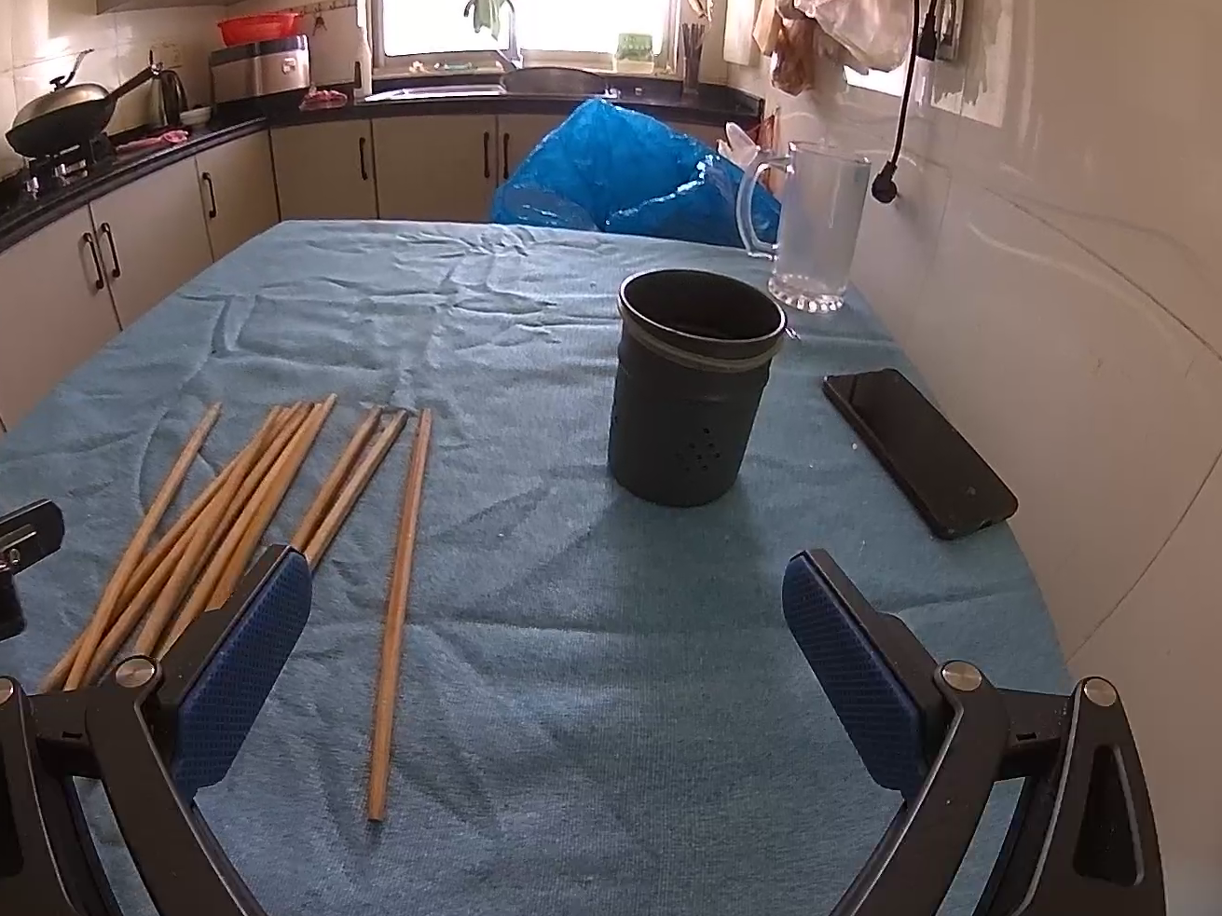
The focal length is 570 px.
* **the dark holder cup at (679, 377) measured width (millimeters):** 69
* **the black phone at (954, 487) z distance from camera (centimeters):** 27.9
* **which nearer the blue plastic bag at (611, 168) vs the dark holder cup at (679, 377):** dark holder cup
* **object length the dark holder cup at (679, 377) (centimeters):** 12.2
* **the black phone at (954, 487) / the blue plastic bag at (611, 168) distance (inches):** 27.8
